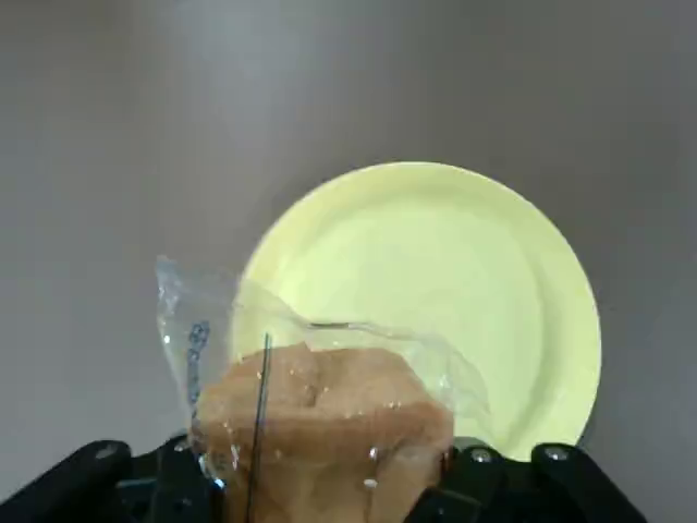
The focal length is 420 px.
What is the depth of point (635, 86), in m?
0.235
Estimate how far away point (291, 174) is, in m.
0.243
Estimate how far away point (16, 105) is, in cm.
25.8
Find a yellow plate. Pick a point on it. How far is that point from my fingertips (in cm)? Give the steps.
Where the fingertips would meet: at (328, 404), depth ≈ 15.6 cm
Yellow plate: at (422, 247), depth ≈ 23.1 cm
Forward = object depth − fingertip depth = 23.1 − 15.6 = 7.5 cm
Right of the fingertips ≈ 4.7 cm
Down from the fingertips ≈ -6.1 cm
Straight-line distance = √(forward² + right² + down²) = √(7.5² + 4.7² + (-6.1)²) = 10.7 cm
